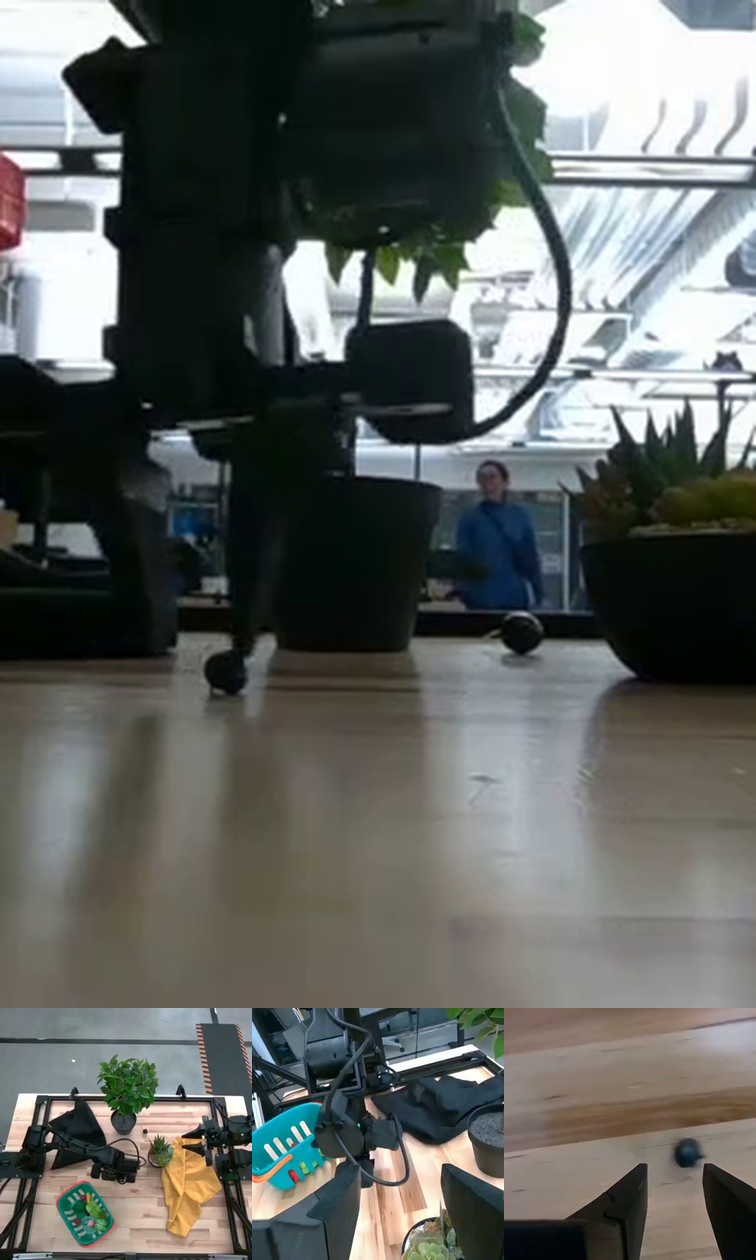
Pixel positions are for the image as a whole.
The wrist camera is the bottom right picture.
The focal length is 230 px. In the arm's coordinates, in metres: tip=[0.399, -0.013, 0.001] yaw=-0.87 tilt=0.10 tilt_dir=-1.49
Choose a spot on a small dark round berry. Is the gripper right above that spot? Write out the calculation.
Small dark round berry: pixel (689, 1152)
Where the gripper would land: (675, 1162)
Error right in the picture ~ 0.007 m
Error up in the picture ~ 0.007 m
Picture right, in the arm's axes = (cos(yaw), sin(yaw)) = (cos(-0.87), sin(-0.87)) = (0.645, -0.764)
Picture up, in the arm's axes = (-sin(yaw), cos(yaw)) = (0.764, 0.645)
Move = error right * picture right + error up * picture up = 0.007 * (0.645, -0.764) + 0.007 * (0.764, 0.645) = (0.010, -0.001) m
Goal = tip + move = (0.399, -0.013) + (0.010, -0.001) = (0.409, -0.014) m
Length of the move = sqrt(0.010**2 + (-0.001)**2) = 0.010 m
Lined up (within 0.02 m)? 0.010 < 0.02, so yes
